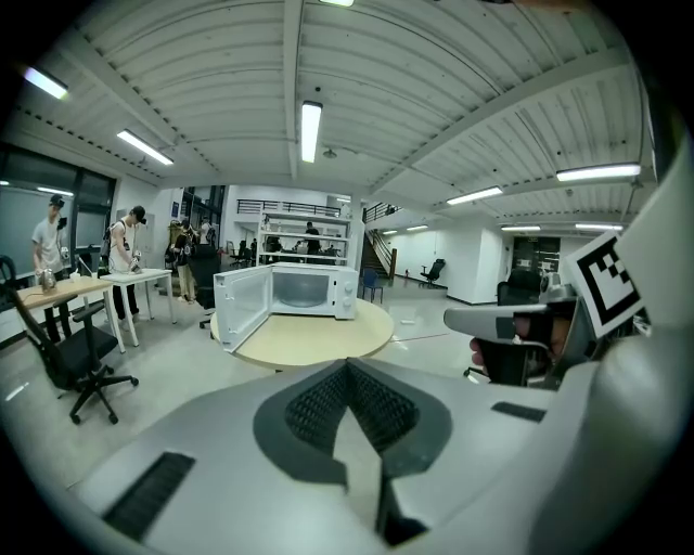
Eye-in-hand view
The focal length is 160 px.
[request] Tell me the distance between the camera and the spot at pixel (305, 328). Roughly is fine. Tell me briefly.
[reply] About 0.7 m.
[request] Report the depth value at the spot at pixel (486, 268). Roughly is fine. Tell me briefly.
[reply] Estimated at 4.2 m.
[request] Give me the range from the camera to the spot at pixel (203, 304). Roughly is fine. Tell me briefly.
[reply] Depth: 1.6 m.
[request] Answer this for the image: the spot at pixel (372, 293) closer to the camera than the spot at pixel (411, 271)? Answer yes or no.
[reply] Yes
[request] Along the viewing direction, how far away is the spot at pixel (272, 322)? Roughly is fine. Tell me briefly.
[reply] About 0.7 m from the camera.
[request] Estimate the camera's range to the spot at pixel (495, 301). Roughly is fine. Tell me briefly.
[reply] Somewhere near 4.5 m.
